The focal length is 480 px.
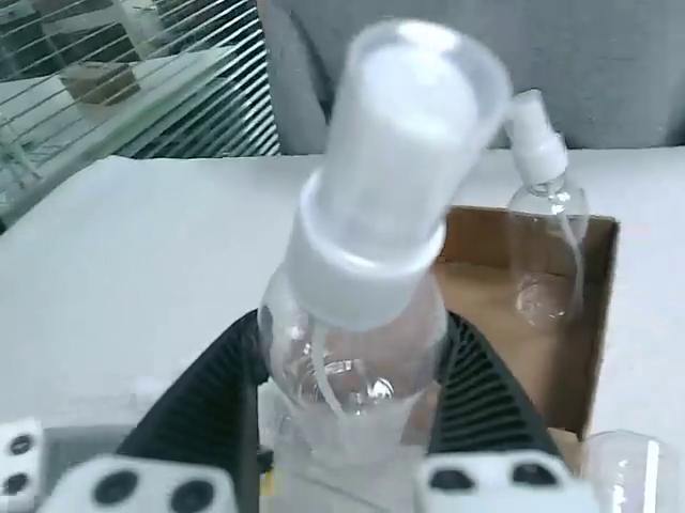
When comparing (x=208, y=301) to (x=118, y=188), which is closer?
(x=208, y=301)

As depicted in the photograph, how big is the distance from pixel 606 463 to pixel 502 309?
4.51 inches

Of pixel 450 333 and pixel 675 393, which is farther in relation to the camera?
pixel 675 393

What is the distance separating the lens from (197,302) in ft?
1.38

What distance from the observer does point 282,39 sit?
47.4cm

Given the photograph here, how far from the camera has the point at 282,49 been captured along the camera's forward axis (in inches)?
18.75

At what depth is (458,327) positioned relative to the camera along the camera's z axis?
120mm

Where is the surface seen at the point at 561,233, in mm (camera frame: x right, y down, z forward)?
(122, -9, 265)

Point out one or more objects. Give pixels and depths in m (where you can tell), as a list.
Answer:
- clear bottle (359, 354)
- cardboard box (557, 322): 0.313 m

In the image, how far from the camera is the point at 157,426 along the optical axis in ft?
0.28

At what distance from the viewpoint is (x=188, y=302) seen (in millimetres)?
423

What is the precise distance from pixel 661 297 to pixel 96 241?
1.756 ft

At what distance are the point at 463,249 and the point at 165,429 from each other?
30.7 cm

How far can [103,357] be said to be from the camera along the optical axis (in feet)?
1.31

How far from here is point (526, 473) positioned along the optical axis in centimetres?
7.7

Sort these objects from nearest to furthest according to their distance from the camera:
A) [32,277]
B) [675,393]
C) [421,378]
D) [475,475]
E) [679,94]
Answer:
1. [475,475]
2. [421,378]
3. [675,393]
4. [679,94]
5. [32,277]

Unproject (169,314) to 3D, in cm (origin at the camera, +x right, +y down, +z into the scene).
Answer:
(-14.3, 5.6, 41.8)

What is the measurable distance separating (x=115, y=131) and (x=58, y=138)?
0.09 m
